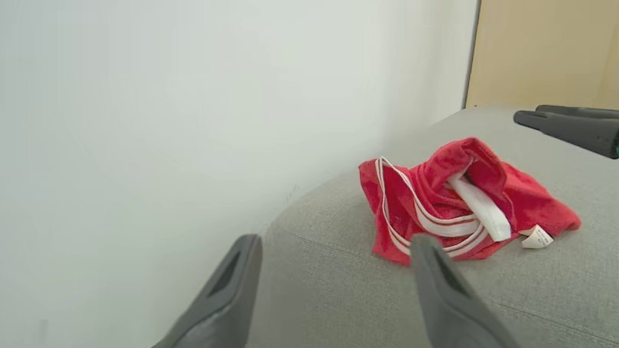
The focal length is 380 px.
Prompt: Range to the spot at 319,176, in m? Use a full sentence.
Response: The z-distance from the camera to the spot at 319,176 is 1.073 m.

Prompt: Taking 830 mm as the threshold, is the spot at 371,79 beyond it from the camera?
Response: yes

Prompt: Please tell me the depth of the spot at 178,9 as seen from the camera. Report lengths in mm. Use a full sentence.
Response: Measured from the camera, the spot at 178,9 is 655 mm away.

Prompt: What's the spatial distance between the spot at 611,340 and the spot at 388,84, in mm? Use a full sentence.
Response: Taking depth into account, the spot at 611,340 and the spot at 388,84 are 1106 mm apart.

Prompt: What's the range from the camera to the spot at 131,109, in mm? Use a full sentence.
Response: Seen from the camera, the spot at 131,109 lies at a depth of 623 mm.

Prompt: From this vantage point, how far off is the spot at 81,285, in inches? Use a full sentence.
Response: The camera sees the spot at 81,285 at a depth of 23.6 in.

